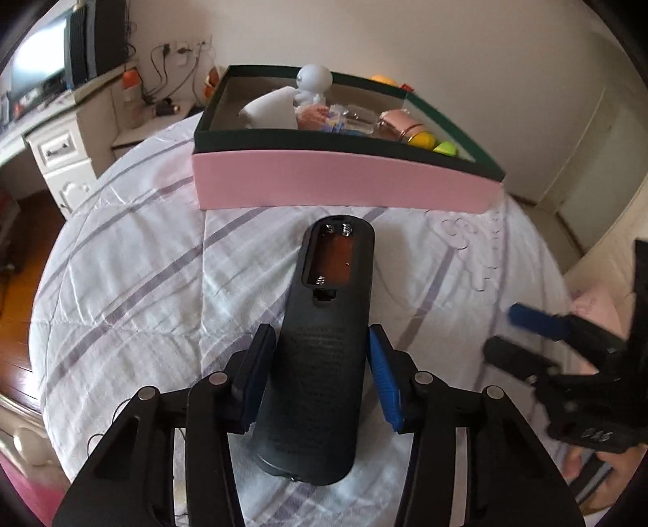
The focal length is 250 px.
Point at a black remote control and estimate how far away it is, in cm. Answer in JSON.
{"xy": [304, 436], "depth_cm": 8.3}
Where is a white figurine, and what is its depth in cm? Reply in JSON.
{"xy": [314, 79], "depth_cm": 23.8}
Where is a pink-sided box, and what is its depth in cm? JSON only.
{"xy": [241, 167], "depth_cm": 14.3}
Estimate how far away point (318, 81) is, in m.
0.241
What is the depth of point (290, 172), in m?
0.155
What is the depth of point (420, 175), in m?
0.176
